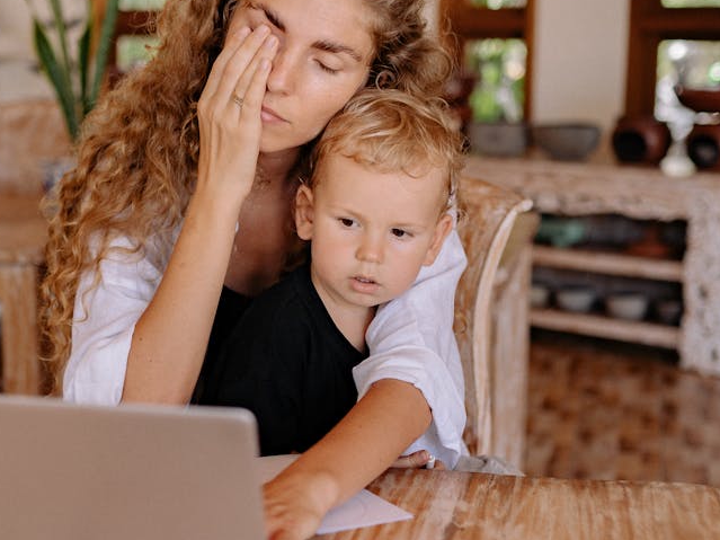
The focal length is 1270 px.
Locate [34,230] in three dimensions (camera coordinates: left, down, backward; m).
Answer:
(0.71, -0.09, -2.75)

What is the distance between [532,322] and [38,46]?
223 centimetres

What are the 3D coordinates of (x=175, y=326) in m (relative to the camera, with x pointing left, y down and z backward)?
(0.19, 0.06, -1.31)

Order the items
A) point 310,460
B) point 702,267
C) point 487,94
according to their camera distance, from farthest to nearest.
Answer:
1. point 487,94
2. point 702,267
3. point 310,460

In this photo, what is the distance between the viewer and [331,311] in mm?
1411

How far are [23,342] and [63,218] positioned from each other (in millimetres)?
1082

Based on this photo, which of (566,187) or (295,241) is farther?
(566,187)

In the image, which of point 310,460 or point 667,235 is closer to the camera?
point 310,460

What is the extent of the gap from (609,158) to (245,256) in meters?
3.34

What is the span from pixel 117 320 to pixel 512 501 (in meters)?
0.52

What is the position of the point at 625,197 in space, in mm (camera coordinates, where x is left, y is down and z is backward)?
(-872, -236, -4236)

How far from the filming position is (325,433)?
1.41 meters

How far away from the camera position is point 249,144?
132 cm

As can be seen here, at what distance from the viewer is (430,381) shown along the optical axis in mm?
1259

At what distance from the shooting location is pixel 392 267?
1334 mm

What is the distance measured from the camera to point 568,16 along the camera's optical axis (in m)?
4.79

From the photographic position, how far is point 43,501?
74 centimetres

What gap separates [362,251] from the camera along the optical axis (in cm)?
133

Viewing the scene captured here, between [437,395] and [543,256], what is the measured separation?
3.23 meters

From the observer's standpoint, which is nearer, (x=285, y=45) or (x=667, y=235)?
(x=285, y=45)

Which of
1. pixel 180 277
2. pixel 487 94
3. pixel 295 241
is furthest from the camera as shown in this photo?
pixel 487 94

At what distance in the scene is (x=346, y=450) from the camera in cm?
107

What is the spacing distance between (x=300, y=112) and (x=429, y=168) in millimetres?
157
